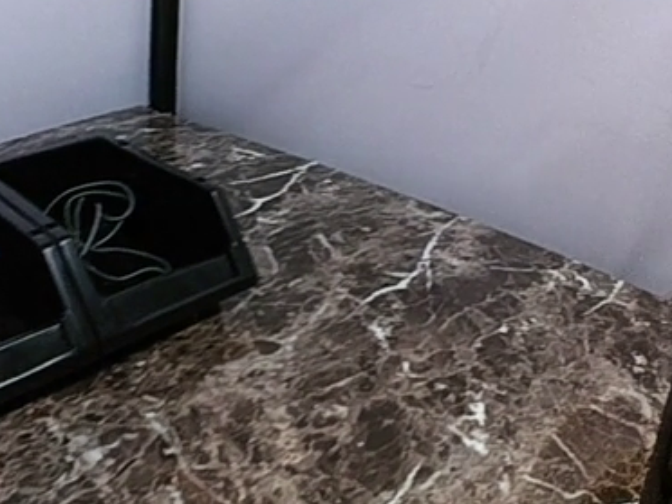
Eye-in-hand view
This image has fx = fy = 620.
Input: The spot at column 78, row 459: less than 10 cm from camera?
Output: nope
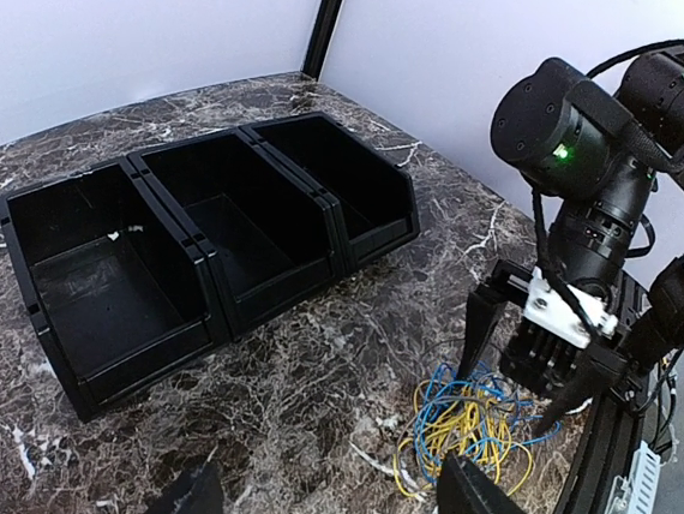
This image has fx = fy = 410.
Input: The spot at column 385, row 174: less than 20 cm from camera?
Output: nope
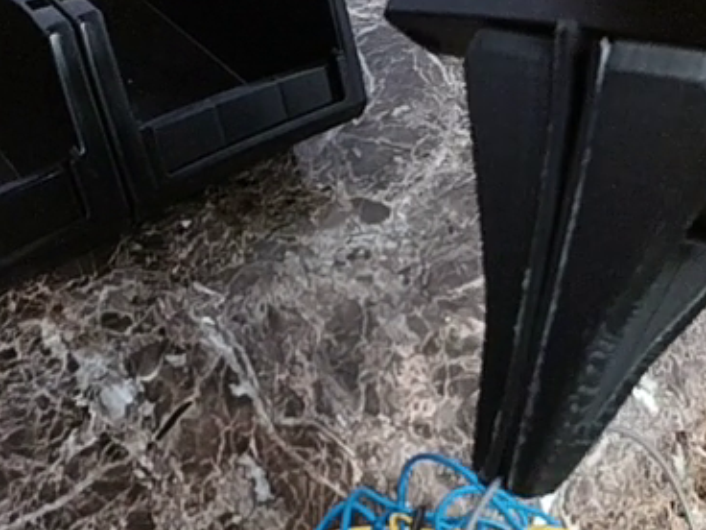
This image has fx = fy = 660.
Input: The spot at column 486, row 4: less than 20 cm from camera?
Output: yep
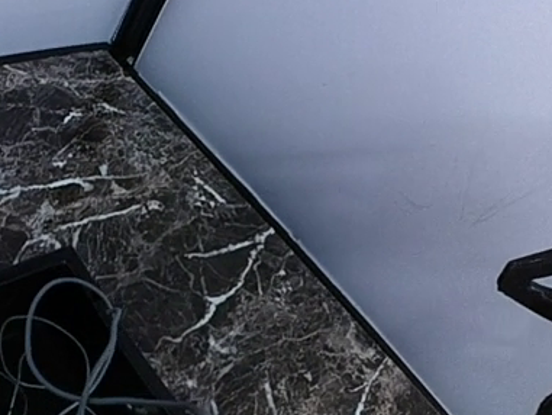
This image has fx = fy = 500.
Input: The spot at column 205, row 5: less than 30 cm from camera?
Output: nope
